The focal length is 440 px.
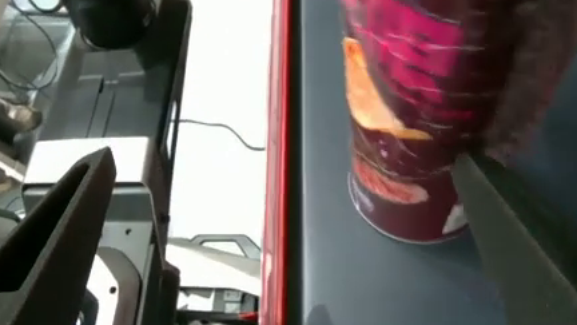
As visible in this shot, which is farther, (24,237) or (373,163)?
(373,163)

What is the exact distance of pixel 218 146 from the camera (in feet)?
4.583

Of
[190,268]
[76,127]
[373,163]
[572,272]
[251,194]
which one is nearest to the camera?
[572,272]

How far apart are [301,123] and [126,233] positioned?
0.239m

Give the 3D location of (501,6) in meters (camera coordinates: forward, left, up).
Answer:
(0.090, -0.041, 0.030)

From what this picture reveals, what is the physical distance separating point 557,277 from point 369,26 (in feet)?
0.220

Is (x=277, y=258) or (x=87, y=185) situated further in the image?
(x=277, y=258)

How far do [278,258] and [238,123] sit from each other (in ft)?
3.978

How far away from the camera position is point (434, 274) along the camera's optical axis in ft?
0.695

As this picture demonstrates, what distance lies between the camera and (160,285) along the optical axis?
441 mm

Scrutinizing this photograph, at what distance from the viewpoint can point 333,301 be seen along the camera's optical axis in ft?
0.706

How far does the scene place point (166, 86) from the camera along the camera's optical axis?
0.464 m

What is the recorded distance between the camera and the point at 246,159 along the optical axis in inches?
53.18

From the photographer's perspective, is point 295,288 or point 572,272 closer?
point 572,272

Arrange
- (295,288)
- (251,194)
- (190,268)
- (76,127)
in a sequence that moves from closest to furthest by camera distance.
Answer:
(295,288), (76,127), (190,268), (251,194)

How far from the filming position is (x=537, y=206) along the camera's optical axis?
0.102 metres

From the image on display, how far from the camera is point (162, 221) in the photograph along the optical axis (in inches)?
16.89

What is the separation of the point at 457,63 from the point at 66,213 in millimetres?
96

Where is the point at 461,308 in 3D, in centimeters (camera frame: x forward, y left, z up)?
(20.4, -7.8, -6.6)

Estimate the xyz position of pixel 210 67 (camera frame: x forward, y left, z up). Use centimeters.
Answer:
(155.2, 28.3, 33.8)

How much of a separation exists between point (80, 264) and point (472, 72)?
0.102 meters

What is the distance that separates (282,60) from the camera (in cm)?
28.7

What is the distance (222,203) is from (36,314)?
1.233 m
